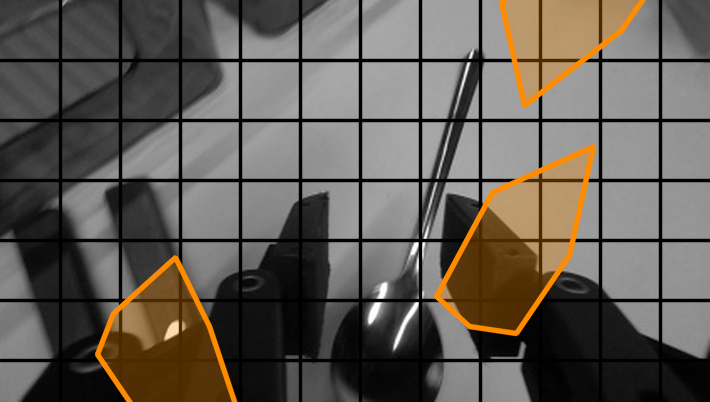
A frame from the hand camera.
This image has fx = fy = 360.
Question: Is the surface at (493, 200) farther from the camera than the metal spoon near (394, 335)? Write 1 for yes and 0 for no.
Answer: 1

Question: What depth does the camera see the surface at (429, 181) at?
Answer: about 16.3 cm

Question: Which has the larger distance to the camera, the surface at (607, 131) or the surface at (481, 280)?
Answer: the surface at (607, 131)

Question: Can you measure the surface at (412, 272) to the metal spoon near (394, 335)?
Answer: about 3.8 cm

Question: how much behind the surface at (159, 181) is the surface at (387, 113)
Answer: about 2.9 cm

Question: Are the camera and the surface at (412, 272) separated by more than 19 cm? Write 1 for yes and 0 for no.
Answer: 0

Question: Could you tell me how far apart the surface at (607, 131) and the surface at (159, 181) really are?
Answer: about 21.7 cm

